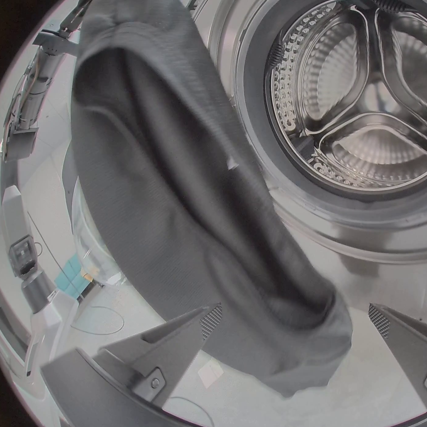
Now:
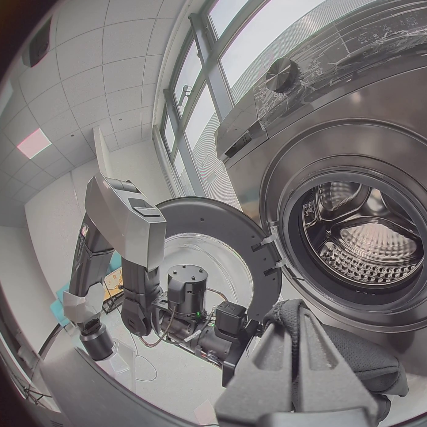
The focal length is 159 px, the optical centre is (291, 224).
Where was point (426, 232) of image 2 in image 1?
moved
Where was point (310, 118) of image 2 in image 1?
out of view
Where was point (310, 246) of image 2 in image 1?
[285, 139]
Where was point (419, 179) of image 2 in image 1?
out of view
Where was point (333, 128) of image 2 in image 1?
out of view
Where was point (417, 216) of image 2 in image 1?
moved
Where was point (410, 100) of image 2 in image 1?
out of view
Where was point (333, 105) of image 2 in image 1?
out of view
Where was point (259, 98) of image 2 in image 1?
out of view
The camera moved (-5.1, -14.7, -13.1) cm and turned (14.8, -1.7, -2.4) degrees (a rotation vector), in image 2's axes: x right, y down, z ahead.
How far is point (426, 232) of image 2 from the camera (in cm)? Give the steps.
Same point in image 1: it moved, so can't triangulate
Depth by eye ≈ 18.4 cm
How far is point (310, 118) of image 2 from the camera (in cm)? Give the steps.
Same point in image 1: out of view, so can't triangulate
Depth by eye ≈ 21.3 cm
